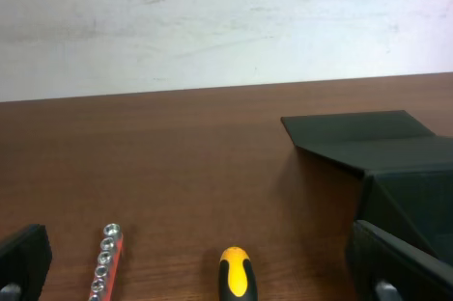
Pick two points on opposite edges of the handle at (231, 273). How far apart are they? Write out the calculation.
Physical size ≈ 2.6 cm
Edge pixels: (219, 273), (253, 273)
Size in the image = 253 - 219 = 34 px
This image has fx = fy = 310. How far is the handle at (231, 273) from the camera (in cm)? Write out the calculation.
Distance = focal length · physical size / size in the image = 310 · 2.6 / 34 = 23.7 cm
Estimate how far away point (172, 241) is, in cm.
30.2
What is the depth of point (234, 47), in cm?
57.7
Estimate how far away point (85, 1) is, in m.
0.520
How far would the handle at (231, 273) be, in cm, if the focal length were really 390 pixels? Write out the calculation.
Distance = focal length · physical size / size in the image = 390 · 2.6 / 34 = 29.8 cm
